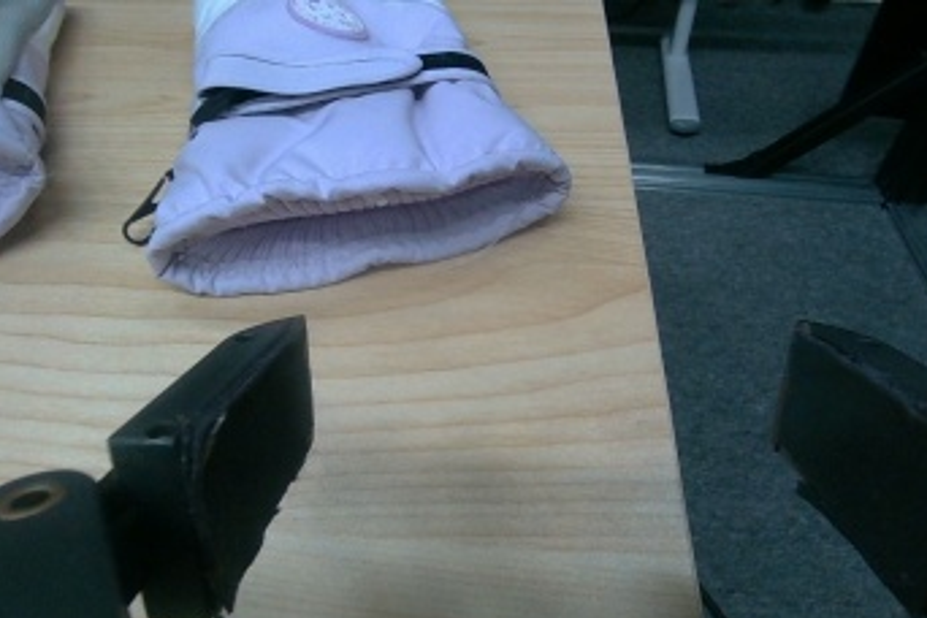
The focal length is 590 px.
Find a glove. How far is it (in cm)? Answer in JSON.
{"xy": [359, 163], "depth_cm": 15.9}
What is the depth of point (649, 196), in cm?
125.0
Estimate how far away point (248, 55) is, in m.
0.195
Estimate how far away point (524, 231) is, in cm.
19.0
